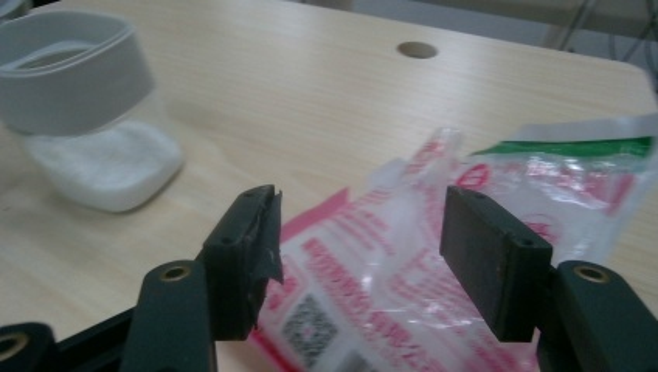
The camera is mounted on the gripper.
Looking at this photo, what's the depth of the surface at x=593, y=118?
31.8 cm, roughly.
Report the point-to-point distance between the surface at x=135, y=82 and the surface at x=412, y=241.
Approximately 17.8 cm.
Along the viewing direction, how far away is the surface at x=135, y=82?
About 19.5 cm.
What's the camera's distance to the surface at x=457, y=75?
Somewhere near 37.6 cm.
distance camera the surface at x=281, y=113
Maybe 31.8 cm.
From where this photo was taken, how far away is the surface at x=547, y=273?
Its depth is about 6.8 cm.
